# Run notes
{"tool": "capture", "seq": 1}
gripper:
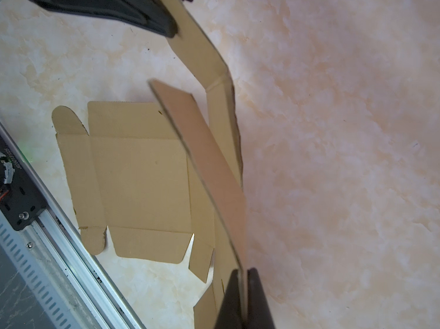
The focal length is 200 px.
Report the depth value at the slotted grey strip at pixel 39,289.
38.2 centimeters
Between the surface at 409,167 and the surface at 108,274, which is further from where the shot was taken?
the surface at 108,274
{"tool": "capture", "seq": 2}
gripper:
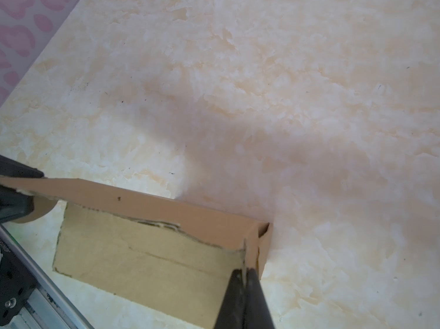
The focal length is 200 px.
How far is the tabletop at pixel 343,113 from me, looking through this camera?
26.8 centimeters
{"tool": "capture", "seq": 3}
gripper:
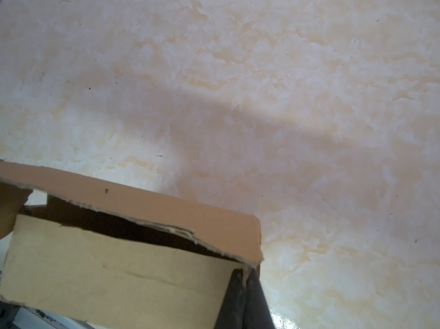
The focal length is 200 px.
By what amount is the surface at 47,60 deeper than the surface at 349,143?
13.4 centimeters
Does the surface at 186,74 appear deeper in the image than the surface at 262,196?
yes
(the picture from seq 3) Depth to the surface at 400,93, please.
25.0 centimeters
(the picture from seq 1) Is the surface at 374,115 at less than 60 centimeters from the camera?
yes
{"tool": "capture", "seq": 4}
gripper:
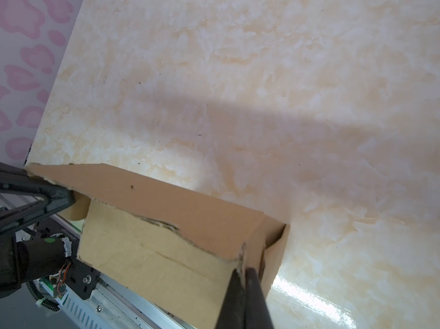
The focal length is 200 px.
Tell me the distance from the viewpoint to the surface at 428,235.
18.3 centimeters
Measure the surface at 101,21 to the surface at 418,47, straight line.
58.2 centimeters
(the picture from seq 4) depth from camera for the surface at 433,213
18.3 centimeters
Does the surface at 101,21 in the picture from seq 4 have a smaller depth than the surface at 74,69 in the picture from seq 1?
no
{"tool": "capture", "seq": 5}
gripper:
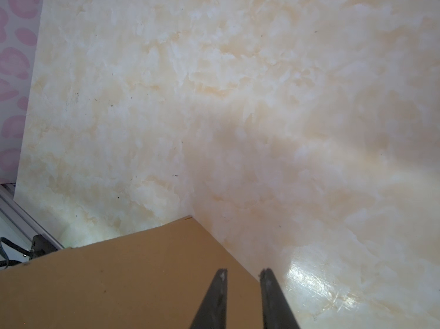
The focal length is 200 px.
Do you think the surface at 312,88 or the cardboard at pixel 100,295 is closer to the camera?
the cardboard at pixel 100,295
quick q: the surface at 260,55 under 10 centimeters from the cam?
no
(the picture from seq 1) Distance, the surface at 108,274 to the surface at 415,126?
52.4 centimeters
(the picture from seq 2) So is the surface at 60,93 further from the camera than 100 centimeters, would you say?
no
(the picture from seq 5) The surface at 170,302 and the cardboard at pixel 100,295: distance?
5.0 centimeters
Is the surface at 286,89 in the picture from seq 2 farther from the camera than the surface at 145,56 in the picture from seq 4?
no
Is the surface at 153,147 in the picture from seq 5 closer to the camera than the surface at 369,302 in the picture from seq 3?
no
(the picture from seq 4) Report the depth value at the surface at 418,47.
20.8 centimeters
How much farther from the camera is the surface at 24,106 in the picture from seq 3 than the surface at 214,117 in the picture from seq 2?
5.1 centimeters
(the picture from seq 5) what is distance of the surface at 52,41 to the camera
44.0 centimeters
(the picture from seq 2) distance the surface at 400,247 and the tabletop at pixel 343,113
17.6 centimeters
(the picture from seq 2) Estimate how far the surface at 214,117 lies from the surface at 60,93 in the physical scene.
33.5 centimeters
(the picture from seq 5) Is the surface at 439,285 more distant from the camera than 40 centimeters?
no
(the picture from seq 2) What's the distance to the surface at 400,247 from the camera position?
21.3 centimeters
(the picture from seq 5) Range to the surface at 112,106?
36.0 centimeters
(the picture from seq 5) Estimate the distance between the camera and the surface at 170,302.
16.0 centimeters
